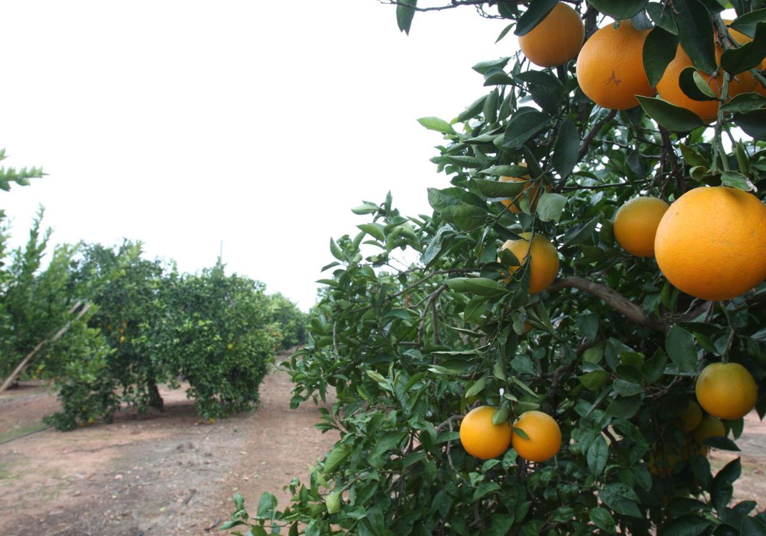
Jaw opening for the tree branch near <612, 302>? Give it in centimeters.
1.8 centimeters.

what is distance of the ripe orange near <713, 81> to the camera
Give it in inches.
19.9 inches.

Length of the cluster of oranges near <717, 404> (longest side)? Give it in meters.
0.164 meters.

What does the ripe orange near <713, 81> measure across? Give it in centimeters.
8.0 centimeters.

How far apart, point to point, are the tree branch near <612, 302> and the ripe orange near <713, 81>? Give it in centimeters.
33.4 centimeters.

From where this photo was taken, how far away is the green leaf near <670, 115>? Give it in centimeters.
49.2 centimeters.

